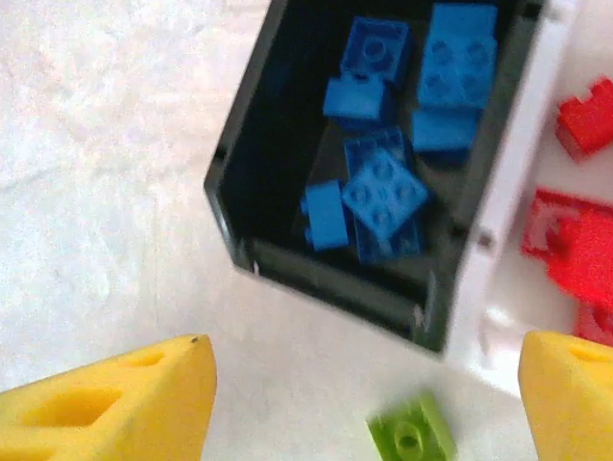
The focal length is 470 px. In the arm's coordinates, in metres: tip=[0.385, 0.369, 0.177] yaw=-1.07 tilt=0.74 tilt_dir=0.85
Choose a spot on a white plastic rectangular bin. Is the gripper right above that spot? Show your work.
White plastic rectangular bin: at (528, 120)
Going straight down, the gripper lands at: (442, 321)
Gap right in the image ≈ 0.039 m
Gap up in the image ≈ 0.073 m
Image right, in the arm's axes = (cos(yaw), sin(yaw)) = (cos(-1.07), sin(-1.07)) = (0.480, -0.877)
Image up, in the arm's axes = (-sin(yaw), cos(yaw)) = (0.877, 0.480)
Move = gap right × image right + gap up × image up = 0.039 × (0.480, -0.877) + 0.073 × (0.877, 0.480) = (0.083, 0.001) m
Target = tip + move = (0.385, 0.369) + (0.083, 0.001) = (0.468, 0.370) m
Distance to move = √(0.083² + 0.001²) = 0.083 m
Lined up (within 0.02 m)? 0.083 ≥ 0.02, so no
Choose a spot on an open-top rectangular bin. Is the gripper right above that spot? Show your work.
Open-top rectangular bin: at (262, 120)
Going straight down, the gripper lands at: (442, 321)
Gap right in the image ≈ -0.080 m
Gap up in the image ≈ 0.093 m
Image right, in the arm's axes = (cos(yaw), sin(yaw)) = (cos(-1.07), sin(-1.07)) = (0.480, -0.877)
Image up, in the arm's axes = (-sin(yaw), cos(yaw)) = (0.877, 0.480)
Move = gap right × image right + gap up × image up = -0.080 × (0.480, -0.877) + 0.093 × (0.877, 0.480) = (0.043, 0.115) m
Target = tip + move = (0.385, 0.369) + (0.043, 0.115) = (0.428, 0.484) m
Distance to move = √(0.043² + 0.115²) = 0.123 m
Lined up (within 0.02 m)? 0.123 ≥ 0.02, so no
